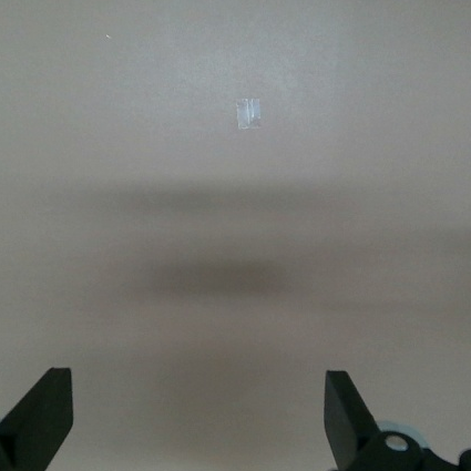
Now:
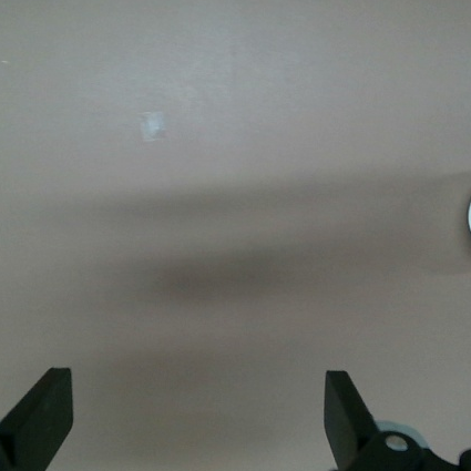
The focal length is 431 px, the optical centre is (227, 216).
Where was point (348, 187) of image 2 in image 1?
[439, 199]
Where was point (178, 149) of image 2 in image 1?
[271, 139]
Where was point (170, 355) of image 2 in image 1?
[230, 349]
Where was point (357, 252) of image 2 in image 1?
[438, 267]
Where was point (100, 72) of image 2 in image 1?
[202, 52]
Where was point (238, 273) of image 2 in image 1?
[313, 274]
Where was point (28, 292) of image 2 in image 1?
[96, 268]
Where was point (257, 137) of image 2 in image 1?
[353, 137]
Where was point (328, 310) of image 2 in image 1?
[399, 324]
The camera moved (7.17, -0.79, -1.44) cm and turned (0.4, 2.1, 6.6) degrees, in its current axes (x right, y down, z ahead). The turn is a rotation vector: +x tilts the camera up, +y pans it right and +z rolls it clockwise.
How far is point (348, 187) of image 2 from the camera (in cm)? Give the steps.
In image 1: (439, 199)
Lens distortion: small
Without the rotation = (439, 199) rotated by (-0.4, -2.1, -6.6) degrees = (417, 179)
Parallax in x = 417 - 348 = 69 px
Pixels from centre = 417 - 227 = 190 px
Depth = (focal length · move right - pixels from centre · move ahead) / parallax = (431 · 7.17 - 190 · (-1.44)) / 69 = (3090.27 - (-273.6)) / 69 = 3363.87 / 69 = 48.8 cm
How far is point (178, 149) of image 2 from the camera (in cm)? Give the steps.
In image 1: (271, 139)
Lens distortion: small
Without the rotation = (271, 139) rotated by (-0.4, -2.1, -6.6) degrees = (246, 139)
Parallax in x = 246 - 178 = 68 px
Pixels from centre = 246 - 227 = 19 px
Depth = (focal length · move right - pixels from centre · move ahead) / parallax = (431 · 7.17 - 19 · (-1.44)) / 68 = (3090.27 - (-27.36)) / 68 = 3117.63 / 68 = 45.8 cm
